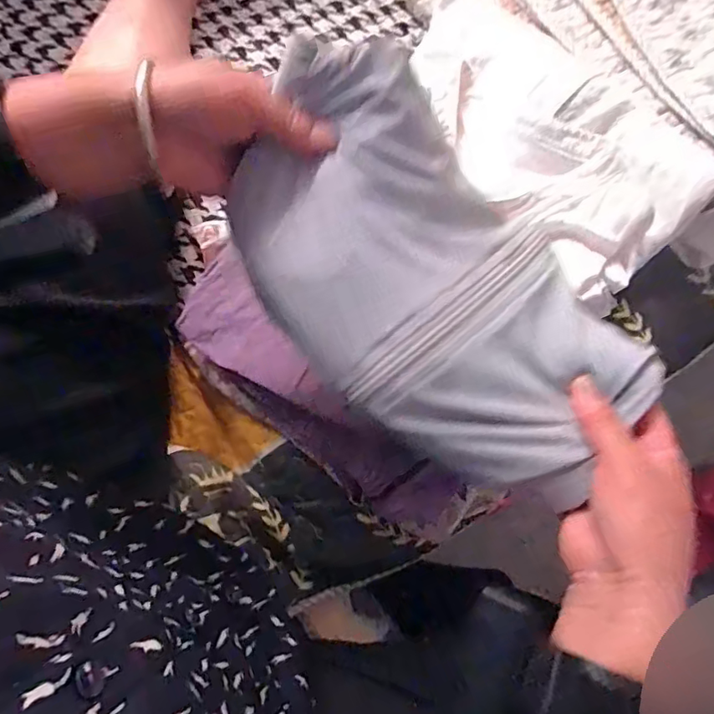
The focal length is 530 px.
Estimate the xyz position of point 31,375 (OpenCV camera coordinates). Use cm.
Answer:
(-24.5, 1.4, 40.0)

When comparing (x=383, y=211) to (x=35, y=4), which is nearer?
(x=383, y=211)

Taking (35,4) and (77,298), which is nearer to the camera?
(77,298)

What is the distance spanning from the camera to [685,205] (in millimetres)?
484

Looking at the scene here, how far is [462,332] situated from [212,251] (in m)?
0.270

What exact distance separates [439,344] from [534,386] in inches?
2.44

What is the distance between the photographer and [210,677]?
0.270 metres

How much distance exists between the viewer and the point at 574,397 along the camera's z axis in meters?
0.304

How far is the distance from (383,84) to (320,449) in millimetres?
271

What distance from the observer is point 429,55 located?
0.568m

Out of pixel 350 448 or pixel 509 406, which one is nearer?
pixel 509 406

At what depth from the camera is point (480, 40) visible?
21.61 inches

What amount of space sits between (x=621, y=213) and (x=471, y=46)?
23.2 centimetres

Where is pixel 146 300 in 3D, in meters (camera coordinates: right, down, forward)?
(-0.175, -0.047, 0.443)

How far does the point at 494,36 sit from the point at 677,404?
0.835 metres

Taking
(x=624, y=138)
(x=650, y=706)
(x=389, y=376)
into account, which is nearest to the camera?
(x=389, y=376)

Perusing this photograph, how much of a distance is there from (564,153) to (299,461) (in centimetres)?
38.5

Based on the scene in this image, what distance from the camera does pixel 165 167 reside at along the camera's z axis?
1.009ft

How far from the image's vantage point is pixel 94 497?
0.334 metres

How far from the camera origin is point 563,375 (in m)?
0.307

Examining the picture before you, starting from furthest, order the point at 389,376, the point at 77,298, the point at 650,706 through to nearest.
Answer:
the point at 650,706
the point at 77,298
the point at 389,376

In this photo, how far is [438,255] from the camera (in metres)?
0.302

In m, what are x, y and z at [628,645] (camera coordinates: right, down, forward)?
(0.126, 0.134, 0.247)
